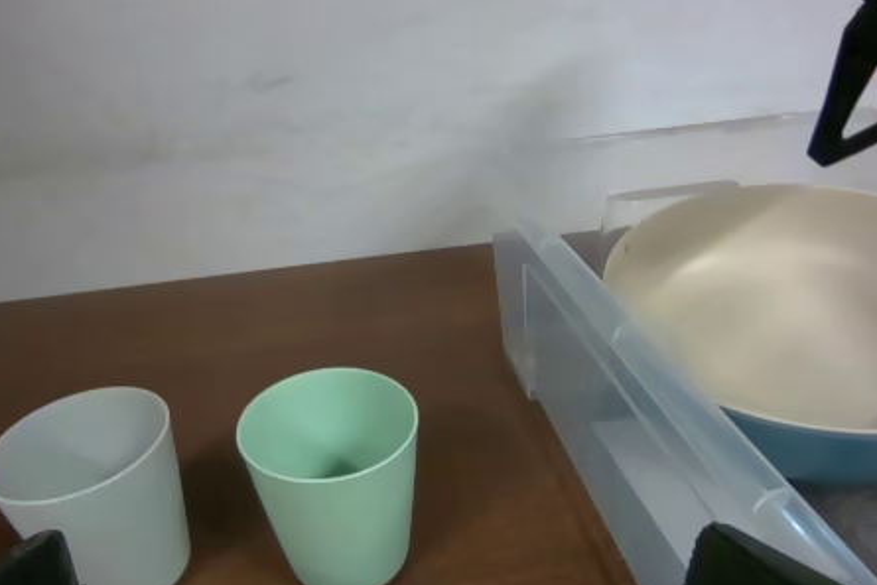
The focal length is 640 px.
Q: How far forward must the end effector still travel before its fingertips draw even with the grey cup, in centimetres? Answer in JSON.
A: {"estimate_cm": 12.1}
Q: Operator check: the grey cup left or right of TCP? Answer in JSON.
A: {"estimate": "left"}
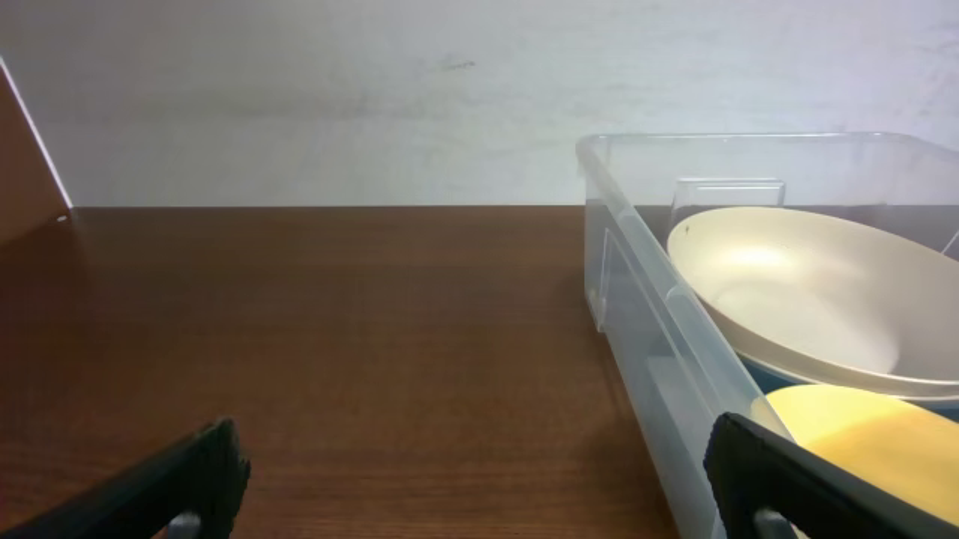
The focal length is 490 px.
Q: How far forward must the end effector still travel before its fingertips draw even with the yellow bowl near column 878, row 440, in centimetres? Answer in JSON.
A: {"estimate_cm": 10.8}
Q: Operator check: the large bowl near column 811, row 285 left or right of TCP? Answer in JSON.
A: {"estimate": "right"}
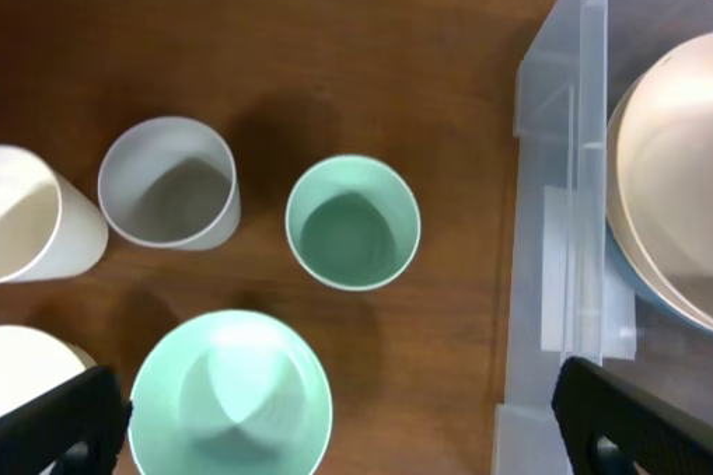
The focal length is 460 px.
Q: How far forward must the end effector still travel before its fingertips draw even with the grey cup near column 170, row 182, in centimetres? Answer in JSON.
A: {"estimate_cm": 23.2}
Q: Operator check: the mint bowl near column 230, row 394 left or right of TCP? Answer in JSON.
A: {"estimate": "left"}
